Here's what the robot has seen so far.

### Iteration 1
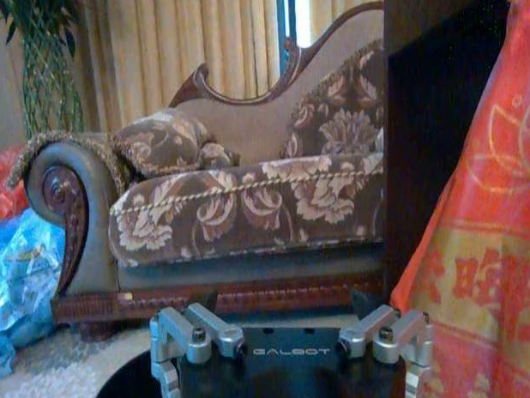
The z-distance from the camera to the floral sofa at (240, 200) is 36.0 in.
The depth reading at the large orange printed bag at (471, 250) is 8.9 in.

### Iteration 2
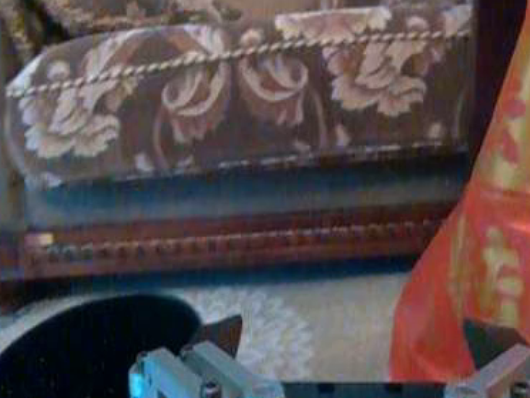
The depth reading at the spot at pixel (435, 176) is 38.7 in.

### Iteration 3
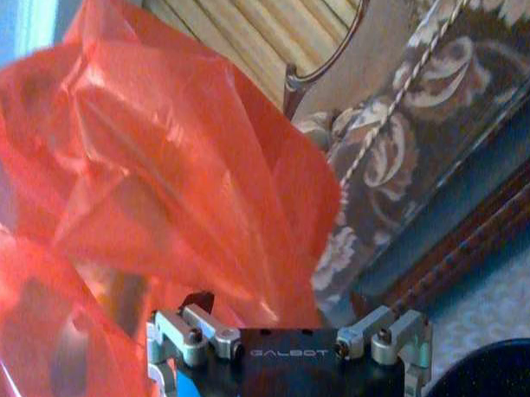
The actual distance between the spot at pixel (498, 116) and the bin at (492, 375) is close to 15.3 in.
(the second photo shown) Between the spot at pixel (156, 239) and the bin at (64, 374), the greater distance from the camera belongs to the spot at pixel (156, 239).
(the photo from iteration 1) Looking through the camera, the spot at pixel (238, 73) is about 93.0 in away.

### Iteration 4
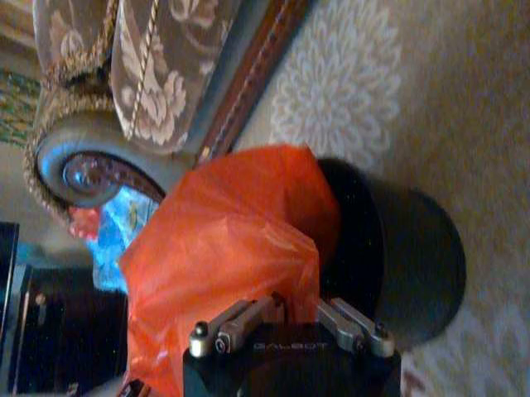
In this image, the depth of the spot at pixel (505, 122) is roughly 16.9 in.
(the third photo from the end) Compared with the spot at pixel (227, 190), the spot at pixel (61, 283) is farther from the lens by 7.5 in.
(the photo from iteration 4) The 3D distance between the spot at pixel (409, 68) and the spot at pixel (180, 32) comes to 19.6 in.
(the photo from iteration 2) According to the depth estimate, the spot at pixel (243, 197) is 40.7 in from the camera.
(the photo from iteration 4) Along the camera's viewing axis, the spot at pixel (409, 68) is 22.0 in out.
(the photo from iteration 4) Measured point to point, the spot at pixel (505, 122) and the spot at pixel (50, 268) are 96.6 in apart.
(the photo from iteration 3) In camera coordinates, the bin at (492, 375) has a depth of 12.2 in.
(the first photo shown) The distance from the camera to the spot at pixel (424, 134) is 21.5 in.
